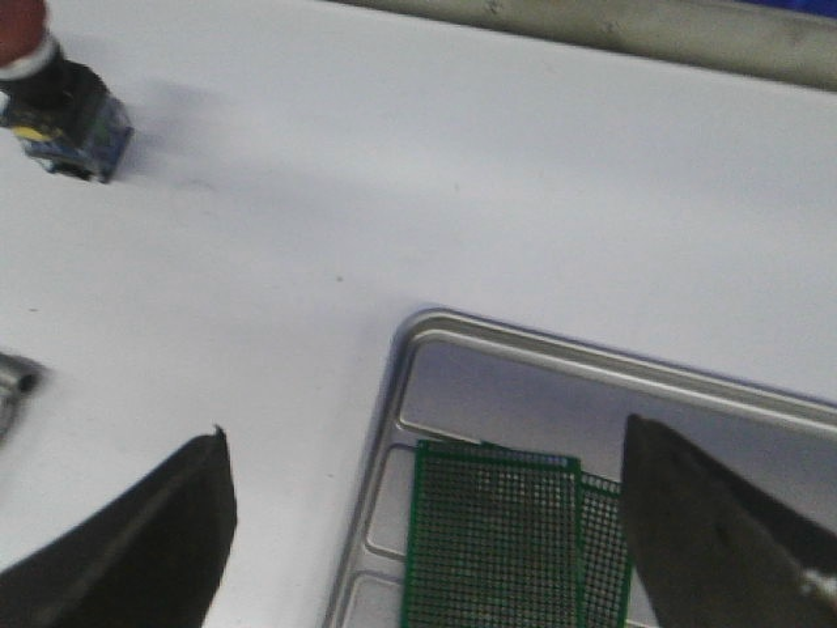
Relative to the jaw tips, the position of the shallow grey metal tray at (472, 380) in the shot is higher.
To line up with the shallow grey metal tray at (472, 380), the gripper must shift right.
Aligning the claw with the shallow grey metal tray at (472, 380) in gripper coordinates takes 1.9 cm right and 4.8 cm down.
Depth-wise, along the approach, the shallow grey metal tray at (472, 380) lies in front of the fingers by 12.9 cm.
